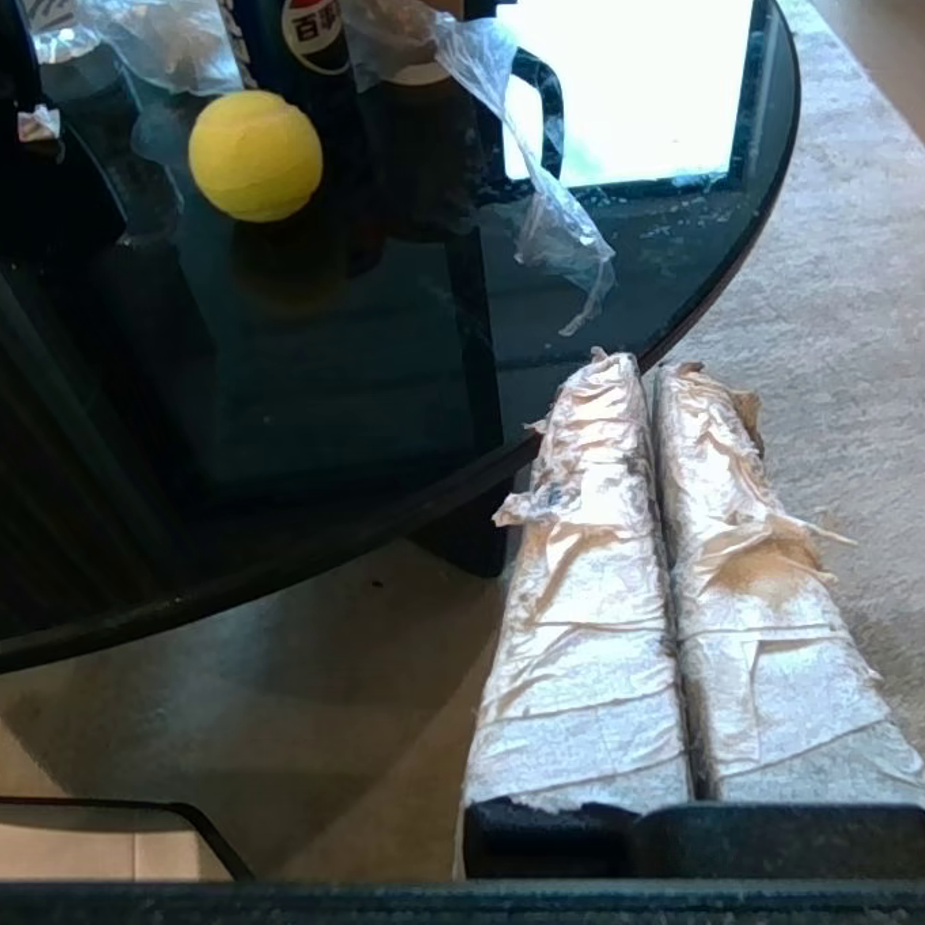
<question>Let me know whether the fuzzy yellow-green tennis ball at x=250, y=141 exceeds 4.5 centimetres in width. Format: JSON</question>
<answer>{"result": true}</answer>
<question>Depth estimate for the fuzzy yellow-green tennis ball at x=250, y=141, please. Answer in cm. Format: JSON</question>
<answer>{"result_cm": 43.1}</answer>
